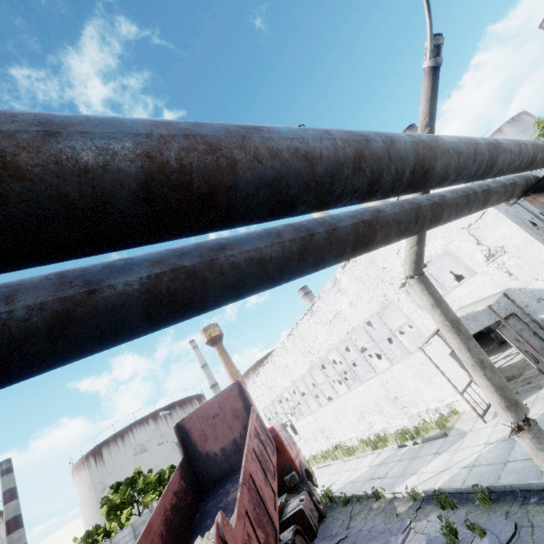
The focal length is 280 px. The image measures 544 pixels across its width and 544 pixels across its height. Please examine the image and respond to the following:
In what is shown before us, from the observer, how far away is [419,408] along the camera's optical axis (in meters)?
12.9

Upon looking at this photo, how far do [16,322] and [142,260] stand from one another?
73cm

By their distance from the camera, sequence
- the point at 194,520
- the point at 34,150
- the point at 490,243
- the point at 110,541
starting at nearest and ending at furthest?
the point at 34,150 → the point at 194,520 → the point at 490,243 → the point at 110,541

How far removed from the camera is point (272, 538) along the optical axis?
5.85m

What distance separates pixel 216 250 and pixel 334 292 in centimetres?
1372

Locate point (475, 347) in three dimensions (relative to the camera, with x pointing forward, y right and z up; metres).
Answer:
(5.15, 3.79, -1.41)

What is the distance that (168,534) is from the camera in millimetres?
7400

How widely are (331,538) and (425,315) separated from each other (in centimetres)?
858

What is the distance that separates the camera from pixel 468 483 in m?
7.12

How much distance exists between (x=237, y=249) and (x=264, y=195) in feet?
2.69

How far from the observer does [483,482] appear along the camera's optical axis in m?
6.79

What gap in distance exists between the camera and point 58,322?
5.02 ft

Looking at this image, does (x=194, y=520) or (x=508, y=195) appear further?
(x=194, y=520)

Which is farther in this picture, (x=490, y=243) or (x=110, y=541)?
(x=110, y=541)

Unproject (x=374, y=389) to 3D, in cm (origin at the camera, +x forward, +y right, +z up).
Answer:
(1480, 548, -626)

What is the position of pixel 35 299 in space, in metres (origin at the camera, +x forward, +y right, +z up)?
(1.51, -1.29, -0.15)

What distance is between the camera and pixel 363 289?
13650mm

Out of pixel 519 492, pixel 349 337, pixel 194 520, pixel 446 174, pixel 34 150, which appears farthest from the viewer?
pixel 349 337

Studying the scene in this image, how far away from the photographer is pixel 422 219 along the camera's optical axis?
13.0 feet

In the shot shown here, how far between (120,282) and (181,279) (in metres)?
0.38

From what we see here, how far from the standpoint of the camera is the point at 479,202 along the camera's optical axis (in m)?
5.25

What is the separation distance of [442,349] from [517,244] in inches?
193

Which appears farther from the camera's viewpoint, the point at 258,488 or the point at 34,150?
the point at 258,488
